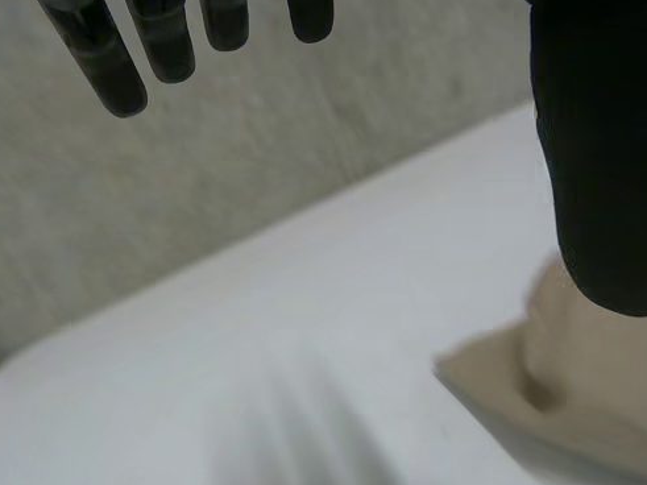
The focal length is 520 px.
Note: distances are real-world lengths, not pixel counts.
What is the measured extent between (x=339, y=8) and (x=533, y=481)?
0.653 metres

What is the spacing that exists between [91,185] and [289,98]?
29.4 centimetres

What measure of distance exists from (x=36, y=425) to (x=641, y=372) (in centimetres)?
50.8

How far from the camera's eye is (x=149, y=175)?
70.4cm

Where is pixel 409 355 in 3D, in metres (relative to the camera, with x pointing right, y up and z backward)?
(0.060, -0.079, -0.364)

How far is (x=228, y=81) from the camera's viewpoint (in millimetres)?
701

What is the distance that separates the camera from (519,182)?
1.839 ft

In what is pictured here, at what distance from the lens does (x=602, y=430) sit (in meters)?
0.253

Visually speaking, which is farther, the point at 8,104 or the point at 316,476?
the point at 8,104

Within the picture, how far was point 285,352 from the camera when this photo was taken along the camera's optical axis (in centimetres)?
43.1

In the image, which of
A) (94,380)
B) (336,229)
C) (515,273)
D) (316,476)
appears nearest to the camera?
(316,476)

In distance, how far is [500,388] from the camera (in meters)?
0.301

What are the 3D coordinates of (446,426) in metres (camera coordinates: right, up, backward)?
(0.069, -0.104, -0.294)

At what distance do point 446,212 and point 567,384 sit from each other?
0.298 metres

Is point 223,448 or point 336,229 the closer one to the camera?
point 223,448

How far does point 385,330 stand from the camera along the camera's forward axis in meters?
0.403

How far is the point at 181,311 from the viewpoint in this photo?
605mm

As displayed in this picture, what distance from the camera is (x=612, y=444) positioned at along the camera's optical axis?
0.244 metres

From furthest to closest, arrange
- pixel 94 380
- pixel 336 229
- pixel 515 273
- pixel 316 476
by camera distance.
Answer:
pixel 336 229 → pixel 94 380 → pixel 515 273 → pixel 316 476

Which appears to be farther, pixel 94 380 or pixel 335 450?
pixel 94 380

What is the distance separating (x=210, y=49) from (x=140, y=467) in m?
0.523

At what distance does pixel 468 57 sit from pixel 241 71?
354 millimetres

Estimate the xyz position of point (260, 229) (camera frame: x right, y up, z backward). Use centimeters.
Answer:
(-9.4, 1.9, -76.8)
